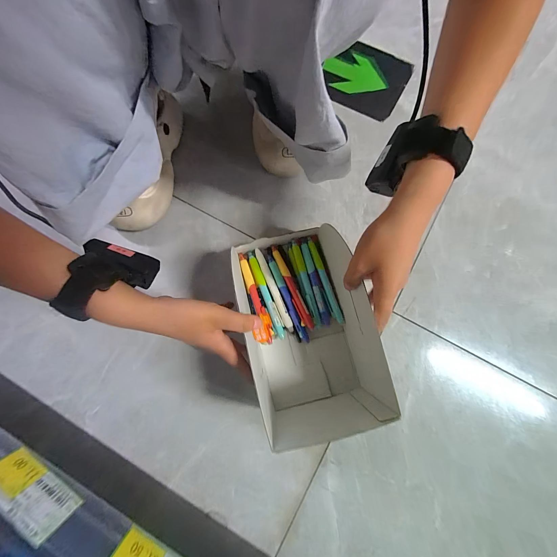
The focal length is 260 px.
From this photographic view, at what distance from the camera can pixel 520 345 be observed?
1.309ft

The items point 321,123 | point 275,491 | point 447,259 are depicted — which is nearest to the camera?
point 321,123

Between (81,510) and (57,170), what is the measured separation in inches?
11.43

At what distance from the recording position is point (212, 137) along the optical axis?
458 millimetres

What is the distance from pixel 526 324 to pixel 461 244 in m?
0.157

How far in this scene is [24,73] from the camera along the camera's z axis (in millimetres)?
140

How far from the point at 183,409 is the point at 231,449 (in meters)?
0.090

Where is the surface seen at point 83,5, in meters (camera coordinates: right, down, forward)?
(-0.112, -0.156, 0.148)

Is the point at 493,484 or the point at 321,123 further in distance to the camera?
the point at 493,484

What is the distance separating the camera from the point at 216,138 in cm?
45.6

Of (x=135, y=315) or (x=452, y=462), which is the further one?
(x=452, y=462)

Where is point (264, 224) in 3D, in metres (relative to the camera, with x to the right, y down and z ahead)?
(-0.024, -0.091, 0.434)

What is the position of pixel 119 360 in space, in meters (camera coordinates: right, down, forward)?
(-0.244, 0.125, 0.397)

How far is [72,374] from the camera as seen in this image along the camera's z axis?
0.391 metres

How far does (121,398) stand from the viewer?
1.256 feet

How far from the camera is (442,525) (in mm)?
349

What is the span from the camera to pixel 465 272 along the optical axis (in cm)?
42.9

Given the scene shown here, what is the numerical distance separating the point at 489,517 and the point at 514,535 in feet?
0.117

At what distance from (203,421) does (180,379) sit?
0.227ft

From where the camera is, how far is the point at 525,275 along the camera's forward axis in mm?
426

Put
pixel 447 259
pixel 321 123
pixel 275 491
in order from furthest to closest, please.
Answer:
pixel 447 259 > pixel 275 491 > pixel 321 123

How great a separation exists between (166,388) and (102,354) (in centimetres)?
11.7

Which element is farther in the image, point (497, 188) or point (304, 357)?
point (497, 188)
